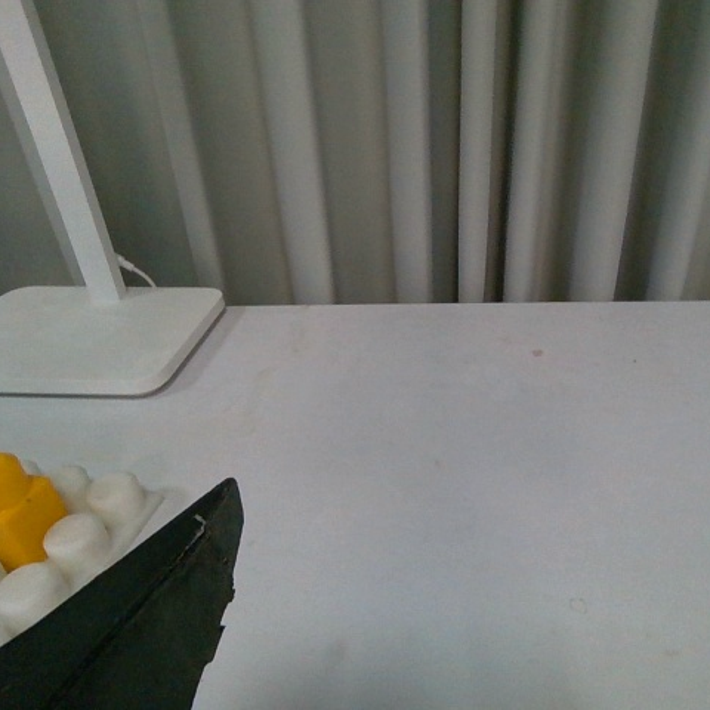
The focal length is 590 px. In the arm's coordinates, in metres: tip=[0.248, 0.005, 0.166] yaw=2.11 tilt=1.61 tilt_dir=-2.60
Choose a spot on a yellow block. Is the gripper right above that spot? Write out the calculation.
Yellow block: pixel (3, 509)
Going straight down, the gripper lands: below the picture
Offset right in the picture ≈ -0.211 m
Offset up in the picture ≈ 0.132 m
Picture right, in the arm's axes = (cos(yaw), sin(yaw)) = (cos(2.11), sin(2.11)) = (-0.513, 0.858)
Picture up, in the arm's axes = (-sin(yaw), cos(yaw)) = (-0.858, -0.513)
Move = offset right × picture right + offset up × picture up = -0.211 × (-0.513, 0.858) + 0.132 × (-0.858, -0.513) = (-0.005, -0.249) m
Goal = tip + move = (0.248, 0.005) + (-0.005, -0.249) = (0.243, -0.244) m
Distance to move = √((-0.005)² + (-0.249)²) = 0.249 m
Lined up (within 0.02 m)? 0.249 ≥ 0.02, so no
